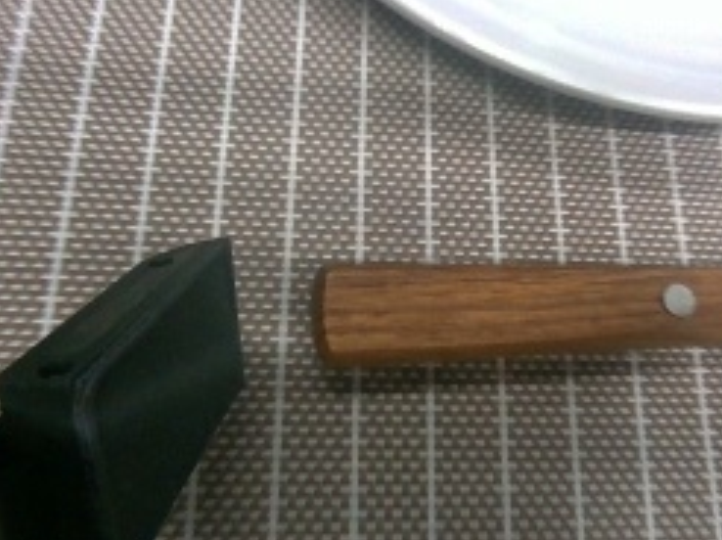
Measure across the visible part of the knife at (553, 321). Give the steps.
Real span ~ 1.5 cm
Edge pixels: (553, 265), (553, 353)
Apparent span = 353 - 265 = 88 px
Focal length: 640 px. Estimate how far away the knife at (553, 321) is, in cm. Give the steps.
Distance from the camera = focal length * real span / apparent span = 640 * 1.5 / 88 = 10.9 cm
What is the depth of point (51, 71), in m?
0.117
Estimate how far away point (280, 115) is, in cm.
12.2
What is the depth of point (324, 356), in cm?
10.0
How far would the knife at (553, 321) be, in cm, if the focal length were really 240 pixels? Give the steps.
Distance from the camera = focal length * real span / apparent span = 240 * 1.5 / 88 = 4.1 cm
